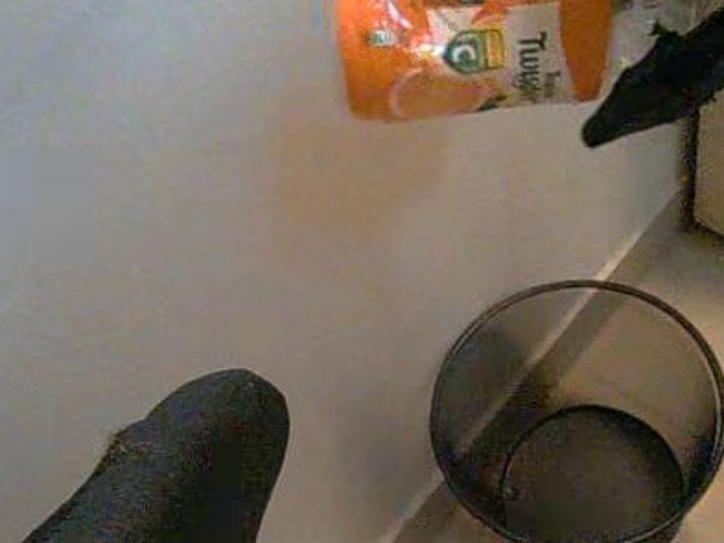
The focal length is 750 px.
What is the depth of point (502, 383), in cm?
79.4
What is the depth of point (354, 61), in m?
0.27
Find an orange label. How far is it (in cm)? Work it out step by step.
Location: (498, 30)
Opposite edges: (339, 45), (611, 18)
Span in pixels = sqrt((611 - 339)^2 + (45 - 18)^2) = 273 px
Physical span ≈ 9.6 cm
Depth = focal length * physical span / span in pixels = 750 * 9.6 / 273 = 26.4 cm
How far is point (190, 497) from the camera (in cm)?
7.3
